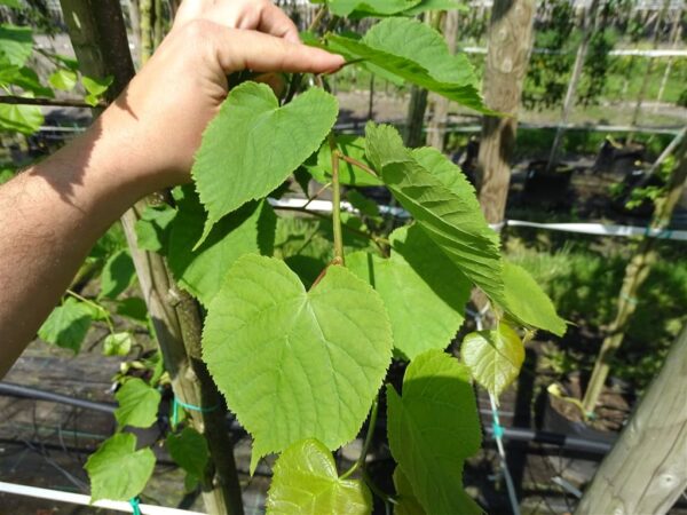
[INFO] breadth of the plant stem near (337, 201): 0.004 m
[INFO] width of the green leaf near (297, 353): 0.104 m
